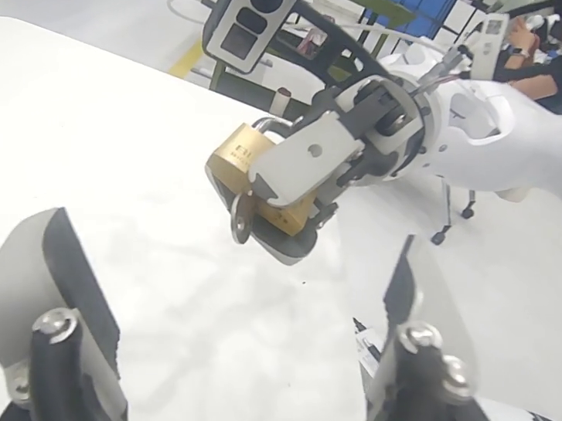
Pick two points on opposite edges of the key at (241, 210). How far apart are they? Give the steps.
Real size ≈ 2.0 cm
Edges: (239, 243), (243, 193)
Apparent size = √((243 - 239)² + (243 - 193)²) = 50 px
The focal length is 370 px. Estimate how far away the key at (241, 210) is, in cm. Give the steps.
Depth = focal length × real size / apparent size = 370 × 2.0 / 50 = 14.8 cm
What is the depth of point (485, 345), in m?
1.396
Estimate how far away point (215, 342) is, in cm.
30.0
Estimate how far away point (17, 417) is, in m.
0.085
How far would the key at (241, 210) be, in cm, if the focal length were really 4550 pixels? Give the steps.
Depth = focal length × real size / apparent size = 4550 × 2.0 / 50 = 182.0 cm
